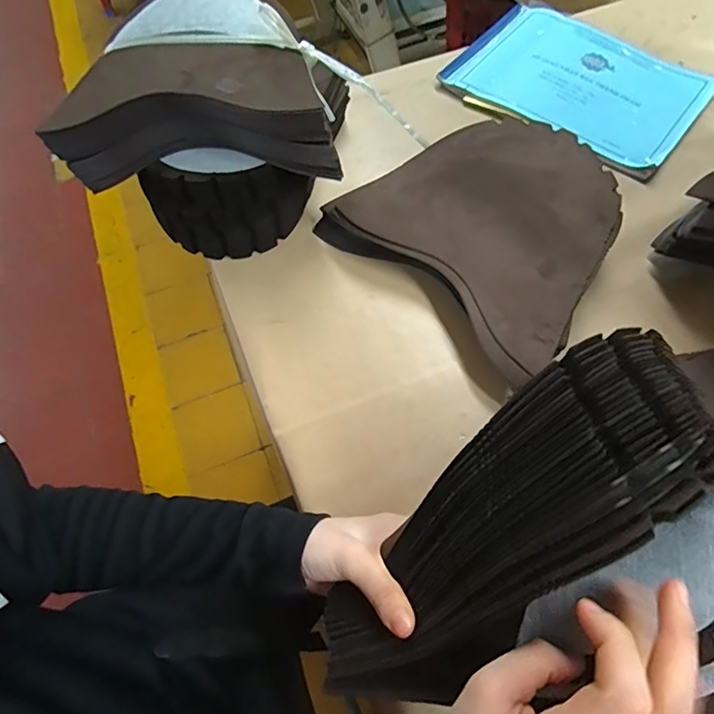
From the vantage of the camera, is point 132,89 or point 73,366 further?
point 73,366

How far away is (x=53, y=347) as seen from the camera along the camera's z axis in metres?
1.425

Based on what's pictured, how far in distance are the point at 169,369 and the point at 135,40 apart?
0.939m

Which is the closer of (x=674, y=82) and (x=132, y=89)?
(x=132, y=89)

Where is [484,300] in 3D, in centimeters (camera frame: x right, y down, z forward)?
(11.7, -5.1, 44.9)

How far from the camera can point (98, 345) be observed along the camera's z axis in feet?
4.601

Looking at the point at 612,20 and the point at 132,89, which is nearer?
the point at 132,89

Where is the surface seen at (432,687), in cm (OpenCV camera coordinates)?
(4.3, 18.7, 27.6)

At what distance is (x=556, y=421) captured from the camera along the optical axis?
0.253 m

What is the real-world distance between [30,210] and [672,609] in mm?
1855

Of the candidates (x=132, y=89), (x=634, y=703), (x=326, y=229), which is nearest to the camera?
(x=634, y=703)

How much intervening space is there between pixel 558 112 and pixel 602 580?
1.825 feet

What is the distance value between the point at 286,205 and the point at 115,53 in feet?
0.700

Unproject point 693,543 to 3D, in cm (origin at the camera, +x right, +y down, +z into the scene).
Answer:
(16.7, 9.3, 24.1)

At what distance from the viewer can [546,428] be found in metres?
0.254

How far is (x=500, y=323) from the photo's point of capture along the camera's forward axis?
1.428ft

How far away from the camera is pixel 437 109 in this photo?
642 mm

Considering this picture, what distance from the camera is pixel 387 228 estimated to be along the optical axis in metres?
0.496

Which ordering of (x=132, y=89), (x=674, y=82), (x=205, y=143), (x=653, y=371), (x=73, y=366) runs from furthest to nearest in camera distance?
(x=73, y=366) → (x=674, y=82) → (x=205, y=143) → (x=132, y=89) → (x=653, y=371)

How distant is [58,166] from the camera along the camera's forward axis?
1.565 meters

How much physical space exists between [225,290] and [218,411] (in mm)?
805

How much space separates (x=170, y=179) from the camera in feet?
1.571

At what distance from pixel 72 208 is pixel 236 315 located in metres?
1.390
